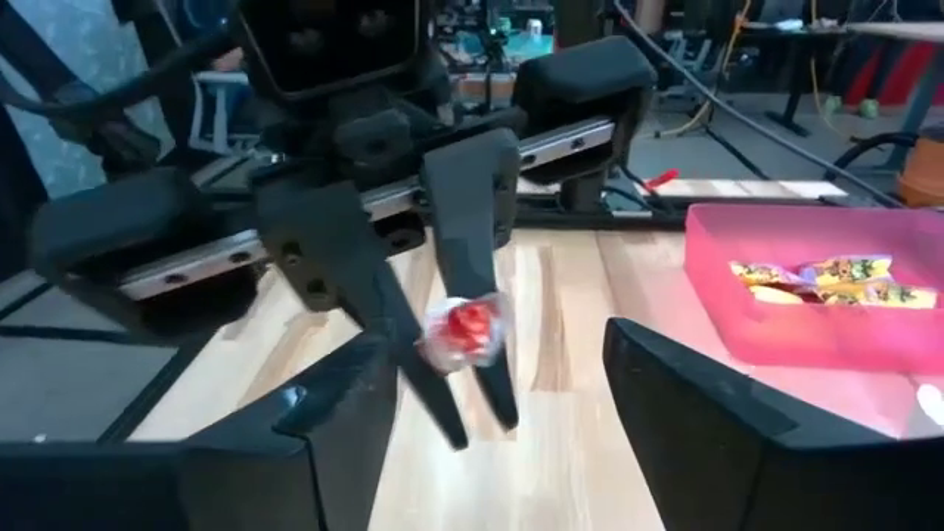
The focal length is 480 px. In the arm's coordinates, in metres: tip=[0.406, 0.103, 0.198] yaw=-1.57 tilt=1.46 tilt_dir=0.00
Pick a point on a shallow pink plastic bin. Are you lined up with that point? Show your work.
Shallow pink plastic bin: pixel (857, 338)
Spot straight below the gripper: (513, 424)
Gap right in the picture ≈ 0.284 m
Gap up in the picture ≈ 0.210 m
Picture right, in the arm's axes = (cos(yaw), sin(yaw)) = (cos(-1.57), sin(-1.57)) = (0.001, -1.000)
Picture up, in the arm's axes = (-sin(yaw), cos(yaw)) = (1.000, 0.001)
Move = gap right × picture right + gap up × picture up = 0.284 × (0.001, -1.000) + 0.210 × (1.000, 0.001) = (0.210, -0.284) m
Target = tip + move = (0.406, 0.103) + (0.210, -0.284) = (0.616, -0.181) m
Length of the move = √(0.210² + (-0.284)²) = 0.353 m
Lined up (within 0.02 m)? 0.353 ≥ 0.02, so no
